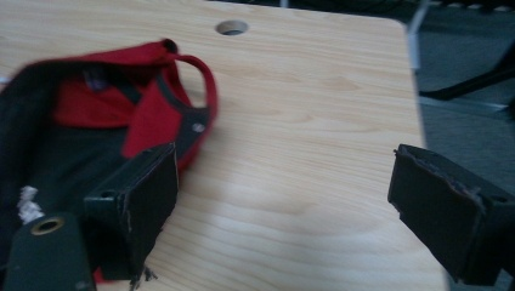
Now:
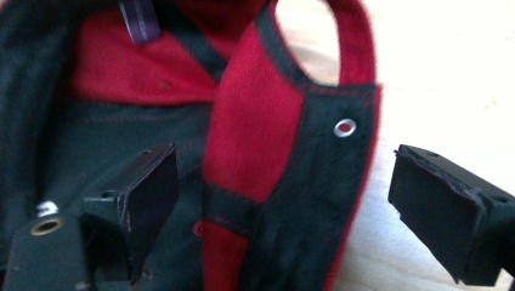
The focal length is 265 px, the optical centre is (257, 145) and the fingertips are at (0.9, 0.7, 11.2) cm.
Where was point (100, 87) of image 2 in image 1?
[69, 118]
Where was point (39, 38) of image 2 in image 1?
[34, 90]
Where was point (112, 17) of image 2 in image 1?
[78, 77]
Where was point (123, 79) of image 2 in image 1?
[84, 113]
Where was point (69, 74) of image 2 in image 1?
[51, 110]
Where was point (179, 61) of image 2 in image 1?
[120, 102]
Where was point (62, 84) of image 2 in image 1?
[45, 117]
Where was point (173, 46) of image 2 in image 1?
[116, 93]
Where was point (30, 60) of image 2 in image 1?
[28, 102]
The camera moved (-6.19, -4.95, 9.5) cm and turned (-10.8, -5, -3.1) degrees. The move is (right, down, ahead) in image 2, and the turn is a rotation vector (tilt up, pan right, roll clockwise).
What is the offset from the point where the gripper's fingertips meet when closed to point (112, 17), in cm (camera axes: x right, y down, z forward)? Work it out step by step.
Same point in image 1: (78, 77)
Lens distortion: small, but the point shifts too little to triangulate reliably
Estimated depth ≈ 15.1 cm
Right of the camera = (x − centre x) × depth / focal length = (112 − 257) × 15.1 / 265 = -8.3 cm
Down from the camera = (y − centre y) × depth / focal length = (17 − 145) × 15.1 / 265 = -7.3 cm
From the fingertips = (right, down, depth) − fingertips = (-8.3, -7.3, 15.1) − (0.9, 0.7, 11.2) = (-9.2, -8.0, 3.9) cm
Between the fingers? no
